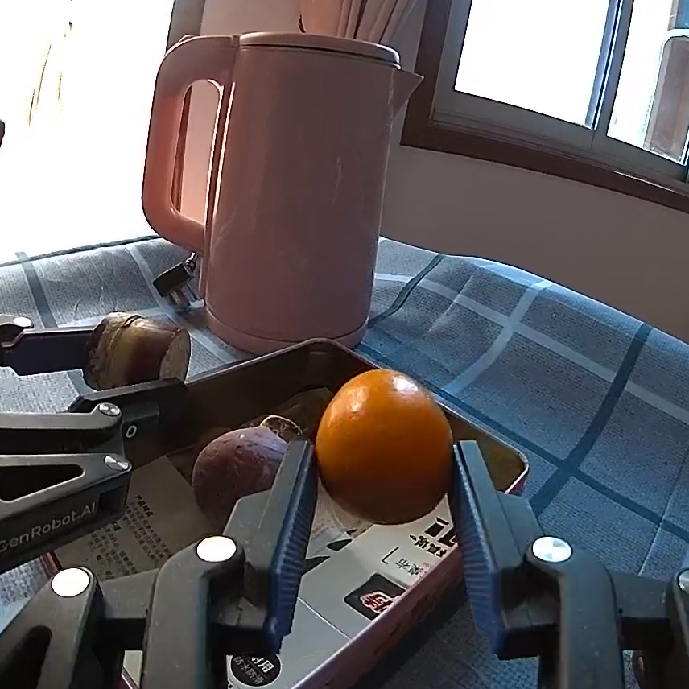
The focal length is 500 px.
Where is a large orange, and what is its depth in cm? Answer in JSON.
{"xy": [383, 439], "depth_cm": 10.9}
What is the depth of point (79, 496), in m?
0.102
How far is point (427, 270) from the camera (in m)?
0.476
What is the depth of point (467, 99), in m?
1.143
